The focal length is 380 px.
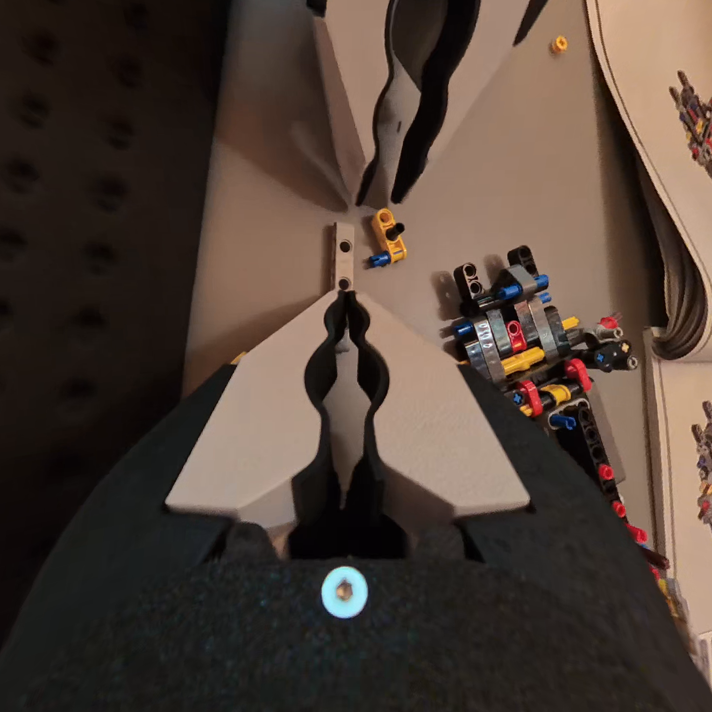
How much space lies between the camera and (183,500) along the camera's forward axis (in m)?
0.066

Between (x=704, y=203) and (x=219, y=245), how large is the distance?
0.903 feet

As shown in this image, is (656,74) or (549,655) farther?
(656,74)

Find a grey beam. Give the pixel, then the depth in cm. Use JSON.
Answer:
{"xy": [343, 256], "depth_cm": 15.6}

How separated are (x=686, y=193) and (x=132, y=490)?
29.7 cm

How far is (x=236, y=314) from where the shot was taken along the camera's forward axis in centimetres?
14.8

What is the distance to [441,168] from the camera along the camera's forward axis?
180 mm

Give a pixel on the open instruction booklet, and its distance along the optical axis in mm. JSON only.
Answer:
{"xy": [703, 127], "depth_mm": 238}

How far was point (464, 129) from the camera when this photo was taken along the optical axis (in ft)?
0.607

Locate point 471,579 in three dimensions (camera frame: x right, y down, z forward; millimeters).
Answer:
(15, 30, 53)

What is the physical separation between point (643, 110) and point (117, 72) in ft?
0.909

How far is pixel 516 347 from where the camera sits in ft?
0.584

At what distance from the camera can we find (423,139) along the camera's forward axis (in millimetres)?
138

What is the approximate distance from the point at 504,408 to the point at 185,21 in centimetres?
16.7

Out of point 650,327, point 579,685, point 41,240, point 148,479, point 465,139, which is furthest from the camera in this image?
point 650,327

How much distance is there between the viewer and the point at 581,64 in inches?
8.32

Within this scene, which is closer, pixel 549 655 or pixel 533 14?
pixel 549 655

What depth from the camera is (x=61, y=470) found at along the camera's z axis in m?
0.112

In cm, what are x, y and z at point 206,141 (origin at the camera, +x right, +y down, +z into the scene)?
(-5.7, -8.2, 13.8)
